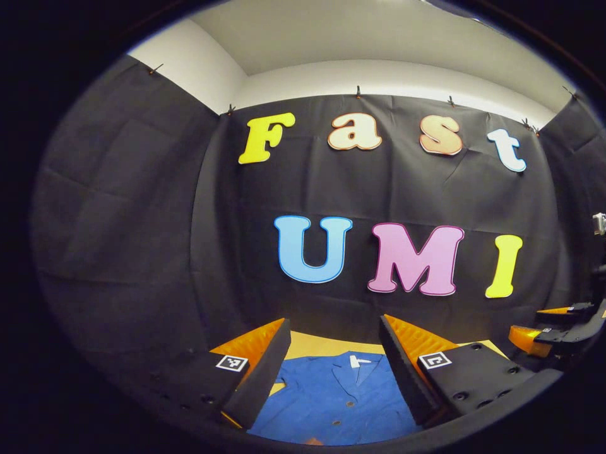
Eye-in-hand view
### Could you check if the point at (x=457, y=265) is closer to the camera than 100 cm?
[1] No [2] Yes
[2] Yes

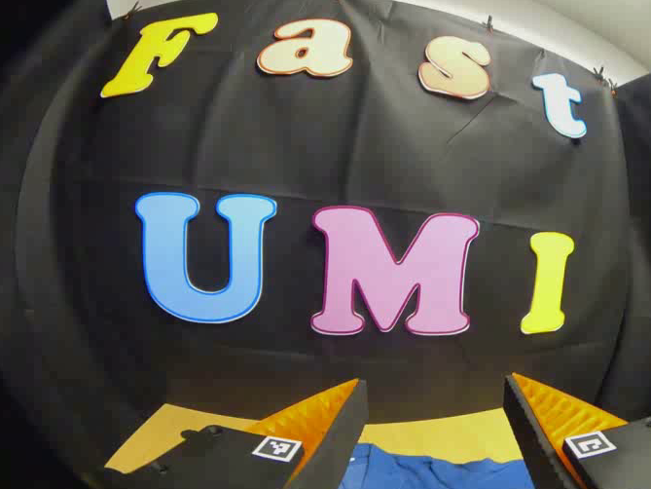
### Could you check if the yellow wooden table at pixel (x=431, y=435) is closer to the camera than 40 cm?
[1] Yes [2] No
[2] No

